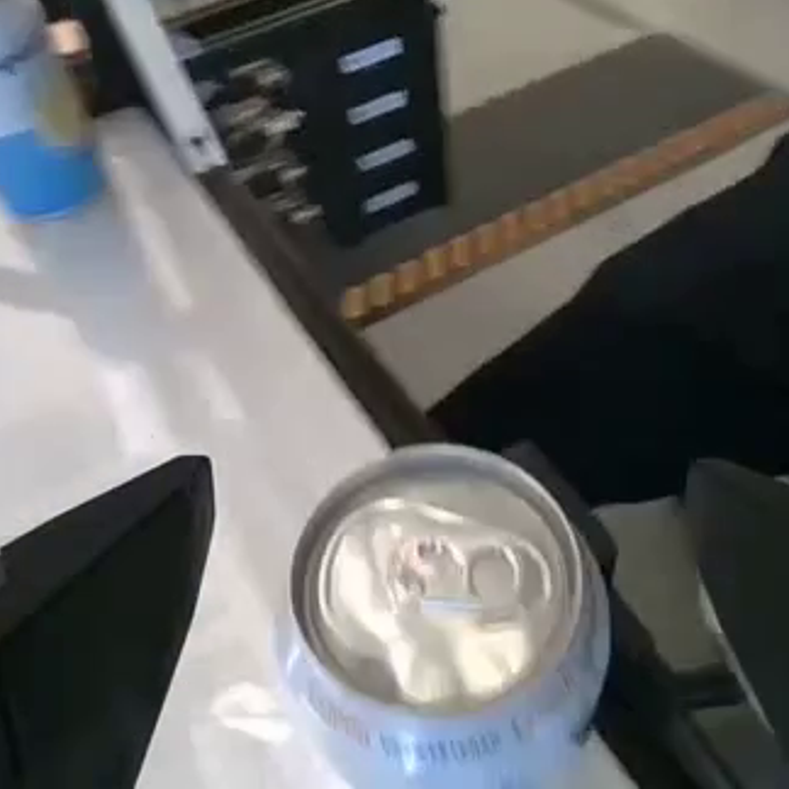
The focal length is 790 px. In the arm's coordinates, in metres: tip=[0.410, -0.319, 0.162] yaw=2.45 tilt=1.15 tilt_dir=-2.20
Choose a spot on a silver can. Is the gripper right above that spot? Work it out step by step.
Silver can: pixel (444, 614)
Where the gripper would land: (479, 622)
Error right in the image ≈ -0.005 m
Error up in the image ≈ 0.002 m
Image right, in the arm's axes = (cos(yaw), sin(yaw)) = (cos(2.45), sin(2.45)) = (-0.770, 0.638)
Image up, in the arm's axes = (-sin(yaw), cos(yaw)) = (-0.638, -0.770)
Move = error right × image right + error up × image up = -0.005 × (-0.770, 0.638) + 0.002 × (-0.638, -0.770) = (0.003, -0.005) m
Goal = tip + move = (0.410, -0.319) + (0.003, -0.005) = (0.413, -0.324) m
Distance to move = √(0.003² + (-0.005)²) = 0.006 m
Lined up (within 0.02 m)? 0.006 < 0.02, so yes
